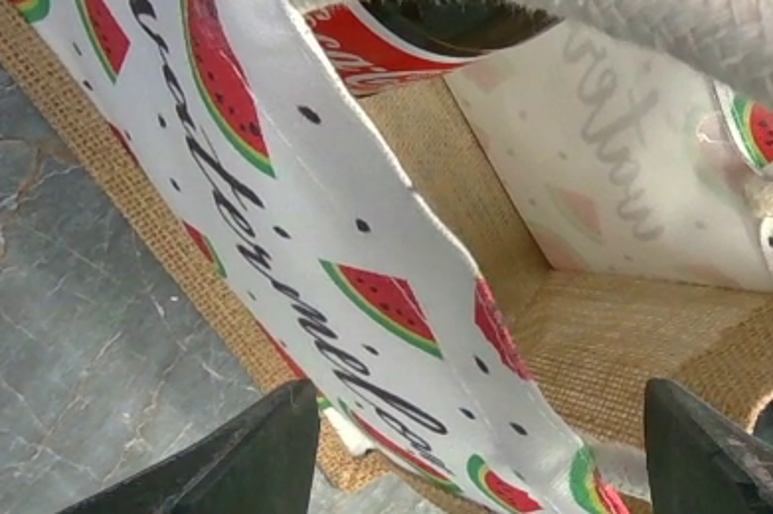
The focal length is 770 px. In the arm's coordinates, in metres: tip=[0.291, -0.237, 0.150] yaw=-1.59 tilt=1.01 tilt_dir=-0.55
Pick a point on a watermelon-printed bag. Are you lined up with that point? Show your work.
Watermelon-printed bag: at (360, 254)
Where the gripper would land if lowered straight down: (332, 357)
Offset right in the picture: about -0.013 m (measured parallel to the ground, though from here the point appears right of the landing spot)
Offset up in the picture: about 0.026 m
Picture right, in the arm's axes = (cos(yaw), sin(yaw)) = (cos(-1.59), sin(-1.59)) = (-0.019, -1.000)
Picture up, in the arm's axes = (-sin(yaw), cos(yaw)) = (1.000, -0.019)
Move = offset right * picture right + offset up * picture up = -0.013 * (-0.019, -1.000) + 0.026 * (1.000, -0.019) = (0.026, 0.013) m
Goal = tip + move = (0.291, -0.237) + (0.026, 0.013) = (0.317, -0.224) m
Distance to move = sqrt(0.026^2 + 0.013^2) = 0.029 m
Lined up (within 0.02 m)? 0.029 >= 0.02, so no
